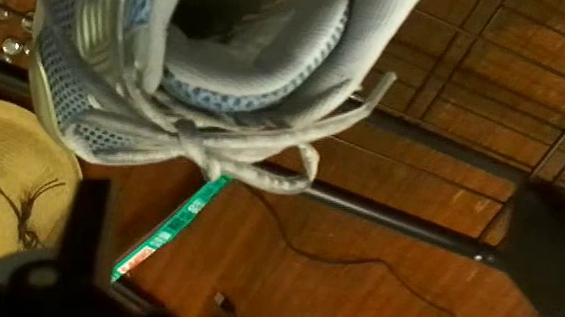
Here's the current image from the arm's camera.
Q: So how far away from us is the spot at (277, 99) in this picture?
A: 214 mm.
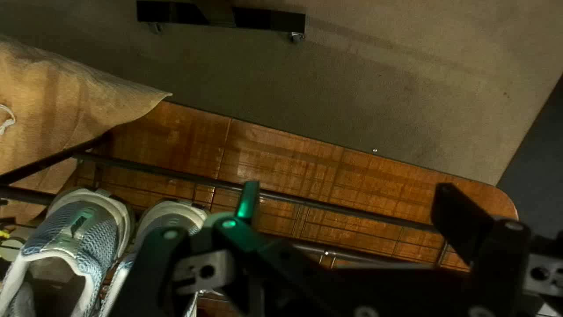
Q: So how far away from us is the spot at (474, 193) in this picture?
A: 776 mm.
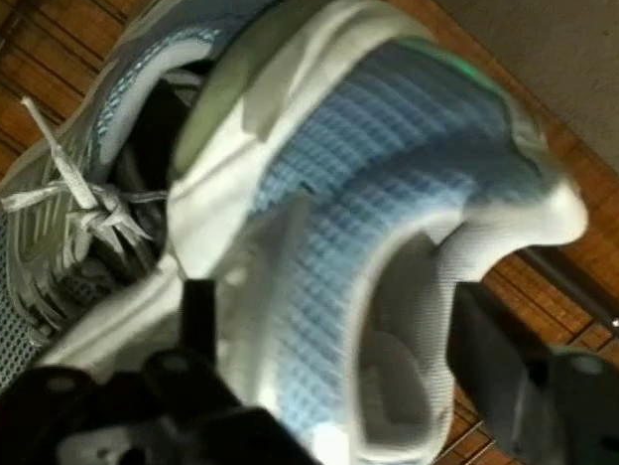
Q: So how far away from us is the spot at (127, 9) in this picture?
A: 618 mm.
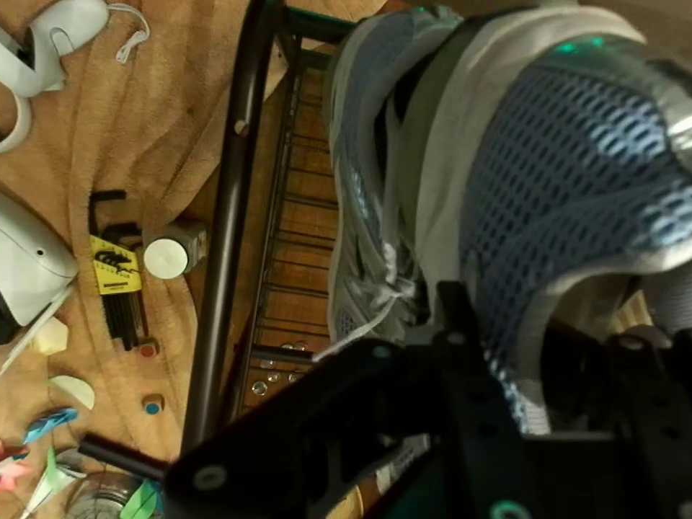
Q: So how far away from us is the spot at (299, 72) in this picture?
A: 590 mm.
